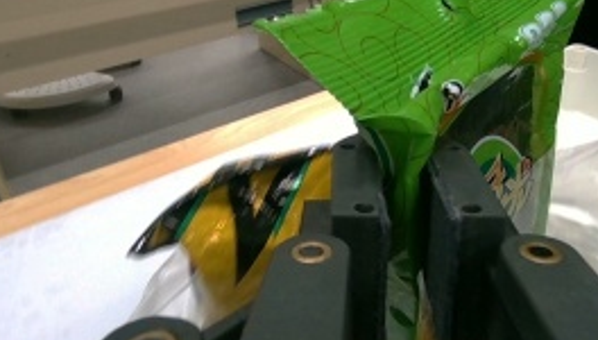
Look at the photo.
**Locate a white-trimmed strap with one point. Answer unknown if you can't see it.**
unknown

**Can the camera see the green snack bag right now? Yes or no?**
Yes.

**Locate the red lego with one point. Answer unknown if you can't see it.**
unknown

